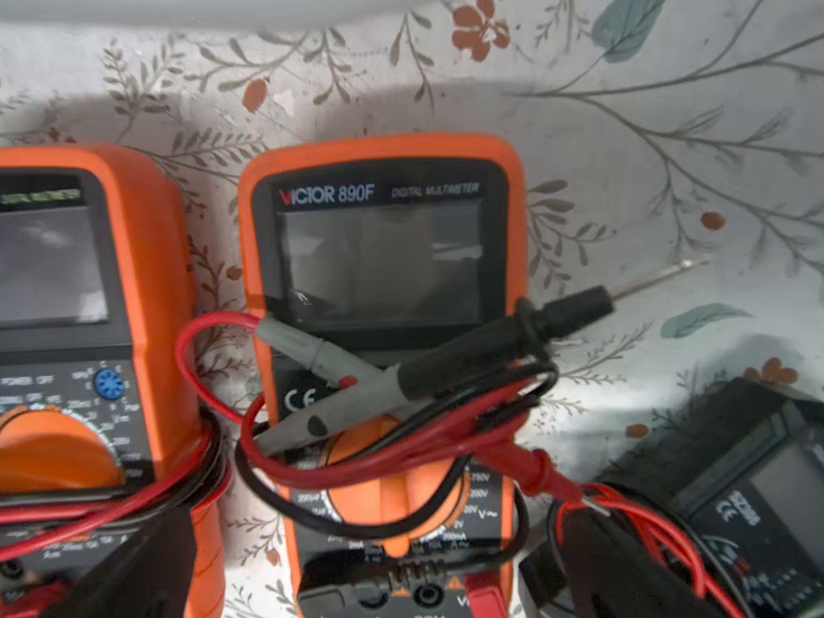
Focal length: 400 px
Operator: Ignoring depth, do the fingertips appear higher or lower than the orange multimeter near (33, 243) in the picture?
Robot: In the picture, the fingertips appear lower than the orange multimeter near (33, 243).
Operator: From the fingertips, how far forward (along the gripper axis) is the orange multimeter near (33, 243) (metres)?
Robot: I'd say 0.053 m.
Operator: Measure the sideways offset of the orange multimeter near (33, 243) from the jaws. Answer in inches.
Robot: Maybe 4.2 in left.
